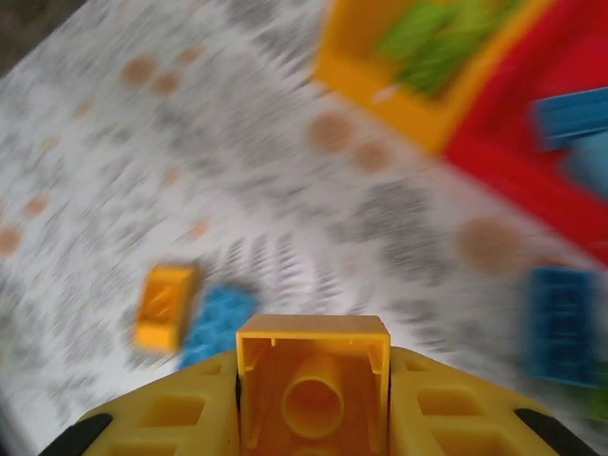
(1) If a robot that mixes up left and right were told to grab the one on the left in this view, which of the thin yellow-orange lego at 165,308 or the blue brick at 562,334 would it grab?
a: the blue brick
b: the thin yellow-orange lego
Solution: a
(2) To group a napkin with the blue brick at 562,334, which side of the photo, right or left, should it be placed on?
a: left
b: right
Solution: b
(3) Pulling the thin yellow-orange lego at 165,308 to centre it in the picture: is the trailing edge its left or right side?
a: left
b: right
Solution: a
